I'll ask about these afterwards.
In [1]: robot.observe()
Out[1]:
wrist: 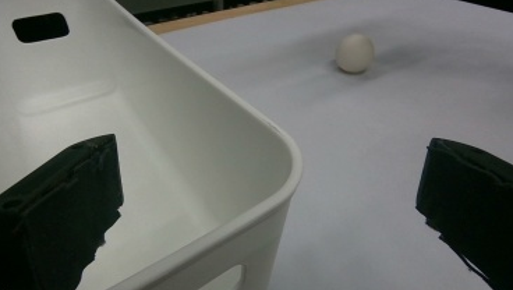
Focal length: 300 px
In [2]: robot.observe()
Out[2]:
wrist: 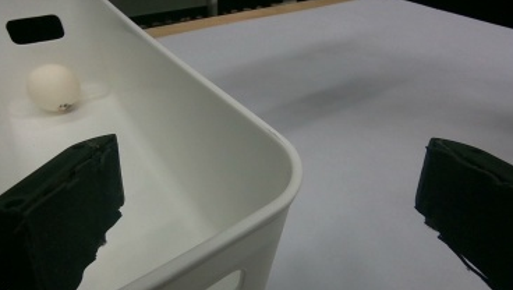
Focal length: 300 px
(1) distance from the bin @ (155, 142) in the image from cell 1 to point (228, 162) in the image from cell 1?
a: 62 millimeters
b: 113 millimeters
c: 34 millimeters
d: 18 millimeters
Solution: b: 113 millimeters
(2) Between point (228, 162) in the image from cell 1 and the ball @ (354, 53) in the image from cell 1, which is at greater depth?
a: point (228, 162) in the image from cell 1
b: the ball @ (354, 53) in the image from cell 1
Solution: b: the ball @ (354, 53) in the image from cell 1
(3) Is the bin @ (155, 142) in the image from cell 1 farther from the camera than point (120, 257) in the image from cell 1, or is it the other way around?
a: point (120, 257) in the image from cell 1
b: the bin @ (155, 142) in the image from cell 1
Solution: b: the bin @ (155, 142) in the image from cell 1
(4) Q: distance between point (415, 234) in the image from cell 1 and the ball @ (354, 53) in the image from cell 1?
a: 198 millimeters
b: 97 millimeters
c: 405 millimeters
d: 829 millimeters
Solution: a: 198 millimeters
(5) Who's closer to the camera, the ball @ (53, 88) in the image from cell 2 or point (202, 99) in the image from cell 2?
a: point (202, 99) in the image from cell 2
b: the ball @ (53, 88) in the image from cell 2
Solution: a: point (202, 99) in the image from cell 2
